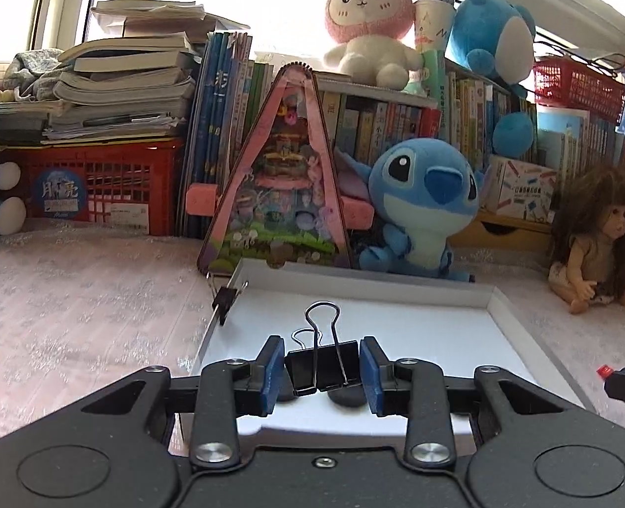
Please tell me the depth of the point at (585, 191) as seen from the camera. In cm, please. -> 45.3 cm.
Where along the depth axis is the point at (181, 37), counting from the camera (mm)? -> 396 mm.
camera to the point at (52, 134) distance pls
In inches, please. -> 15.9 in.
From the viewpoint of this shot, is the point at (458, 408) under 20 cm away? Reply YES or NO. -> YES.
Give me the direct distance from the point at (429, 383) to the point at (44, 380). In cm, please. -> 27.3 cm.
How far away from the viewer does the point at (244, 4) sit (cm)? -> 58.7 cm.
